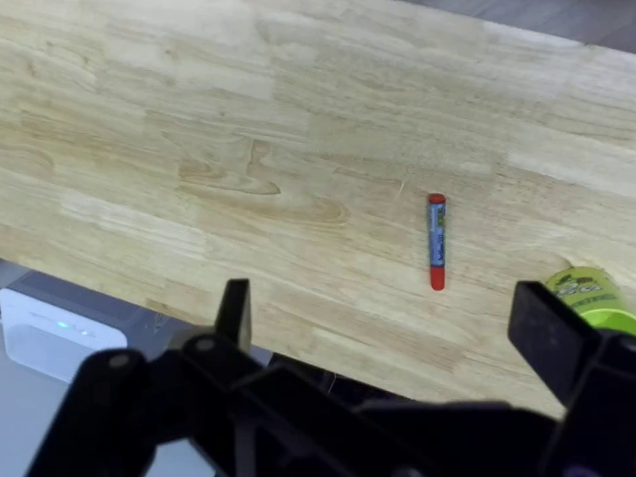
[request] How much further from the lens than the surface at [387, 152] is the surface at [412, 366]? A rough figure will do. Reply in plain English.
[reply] Approximately 5 in.
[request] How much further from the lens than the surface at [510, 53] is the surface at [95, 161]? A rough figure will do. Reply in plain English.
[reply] Approximately 6 in.
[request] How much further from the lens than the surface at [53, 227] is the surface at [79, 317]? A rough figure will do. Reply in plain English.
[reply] Approximately 14 in.
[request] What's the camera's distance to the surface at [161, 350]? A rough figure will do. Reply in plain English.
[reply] It's roughly 51 in from the lens.
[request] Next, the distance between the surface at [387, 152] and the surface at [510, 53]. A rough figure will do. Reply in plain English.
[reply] It's about 6 in.
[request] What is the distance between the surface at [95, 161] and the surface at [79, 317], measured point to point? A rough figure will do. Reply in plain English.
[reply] It comes to 22 in.
